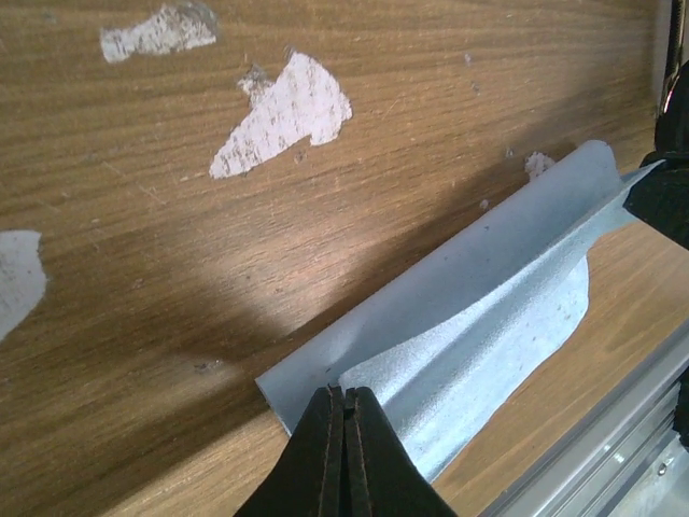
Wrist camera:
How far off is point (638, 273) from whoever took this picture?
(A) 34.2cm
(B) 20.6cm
B
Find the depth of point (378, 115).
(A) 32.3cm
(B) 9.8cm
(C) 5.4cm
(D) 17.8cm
B
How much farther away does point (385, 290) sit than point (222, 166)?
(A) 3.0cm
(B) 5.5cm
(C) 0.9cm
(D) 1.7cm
A
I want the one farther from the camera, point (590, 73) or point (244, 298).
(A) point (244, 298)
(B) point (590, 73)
B
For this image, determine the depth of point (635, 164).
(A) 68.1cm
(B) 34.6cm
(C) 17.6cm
C
